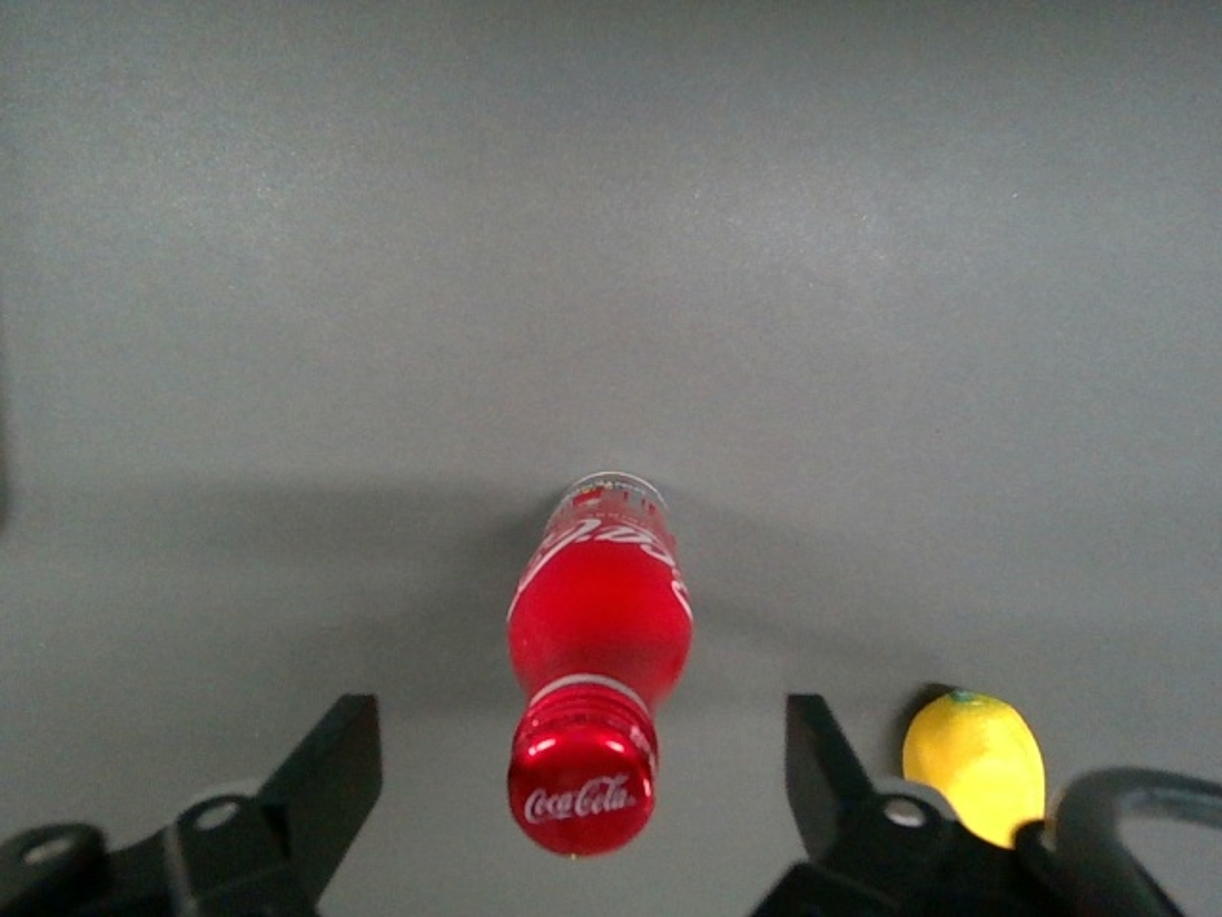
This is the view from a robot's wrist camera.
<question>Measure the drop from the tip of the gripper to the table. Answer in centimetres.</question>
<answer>To bring its tips level with the table, the hand must descend 15.5 cm.</answer>
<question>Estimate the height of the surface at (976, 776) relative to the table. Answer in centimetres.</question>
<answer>Measured up from the table, the surface at (976, 776) is at 3.9 cm.</answer>
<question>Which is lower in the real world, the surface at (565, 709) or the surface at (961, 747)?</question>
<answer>Of the surface at (565, 709) and the surface at (961, 747), the surface at (961, 747) is lower.</answer>
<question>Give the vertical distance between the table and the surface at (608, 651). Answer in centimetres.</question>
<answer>The surface at (608, 651) is 15.3 cm above the table.</answer>
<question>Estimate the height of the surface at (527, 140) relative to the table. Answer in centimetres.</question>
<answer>Relative to the table, the height of the surface at (527, 140) is 0.0 cm.</answer>
